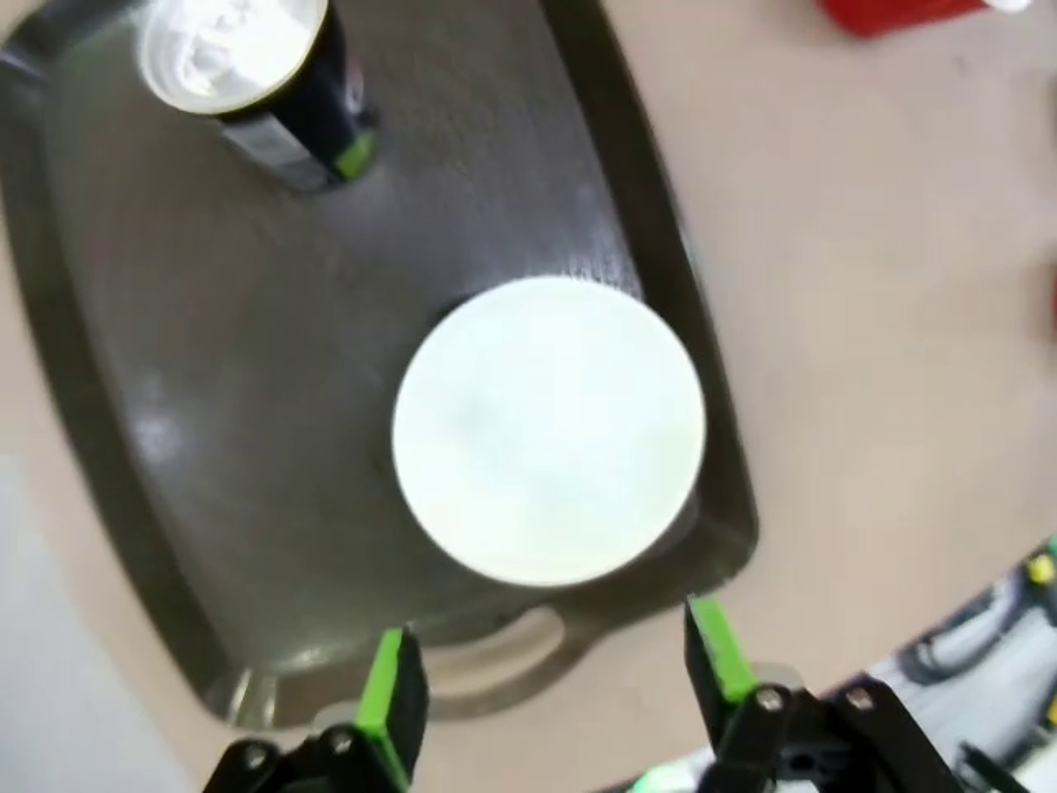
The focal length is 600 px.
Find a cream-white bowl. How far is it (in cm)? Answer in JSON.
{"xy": [549, 430], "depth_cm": 20.8}
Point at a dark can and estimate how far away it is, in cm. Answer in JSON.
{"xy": [256, 85], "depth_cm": 11.8}
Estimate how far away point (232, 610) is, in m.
0.257
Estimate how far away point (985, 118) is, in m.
0.273
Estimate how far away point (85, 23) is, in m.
0.195
